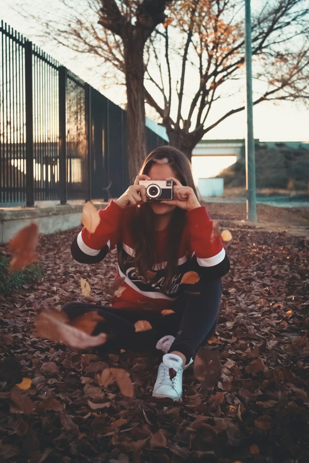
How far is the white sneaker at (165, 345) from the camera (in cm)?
238.7
